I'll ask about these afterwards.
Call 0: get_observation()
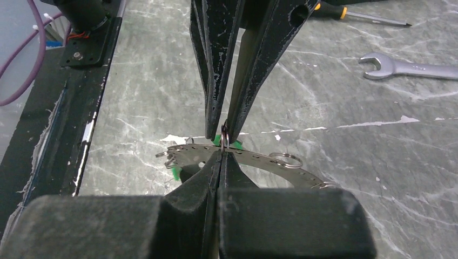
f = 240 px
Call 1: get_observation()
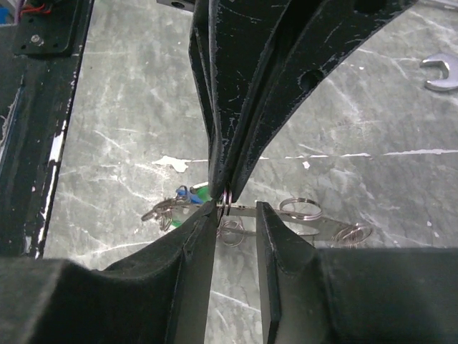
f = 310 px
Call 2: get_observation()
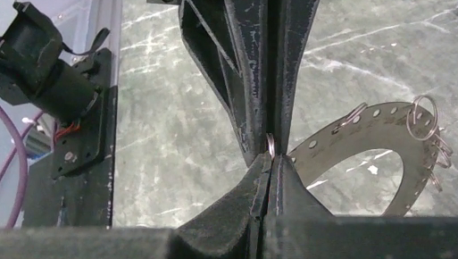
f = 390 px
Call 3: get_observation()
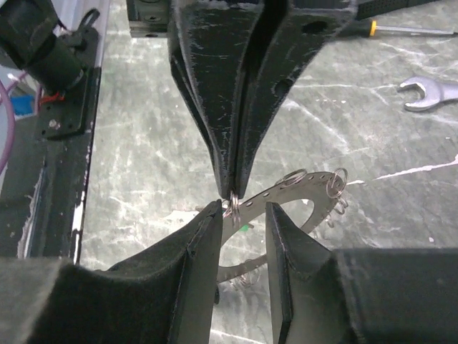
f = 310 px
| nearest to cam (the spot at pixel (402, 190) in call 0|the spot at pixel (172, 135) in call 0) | The spot at pixel (402, 190) in call 0 |
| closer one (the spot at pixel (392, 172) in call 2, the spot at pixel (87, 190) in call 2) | The spot at pixel (392, 172) in call 2 |
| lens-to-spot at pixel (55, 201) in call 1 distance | 32 cm |
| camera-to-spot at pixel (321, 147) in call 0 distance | 29 cm |
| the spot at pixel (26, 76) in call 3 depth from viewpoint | 51 cm |
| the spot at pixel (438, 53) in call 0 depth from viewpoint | 33 cm |
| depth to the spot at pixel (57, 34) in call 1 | 38 cm |
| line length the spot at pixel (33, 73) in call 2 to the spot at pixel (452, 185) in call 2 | 41 cm |
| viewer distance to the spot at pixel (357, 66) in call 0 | 33 cm |
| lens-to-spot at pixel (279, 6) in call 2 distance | 14 cm |
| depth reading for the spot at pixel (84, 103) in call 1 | 36 cm |
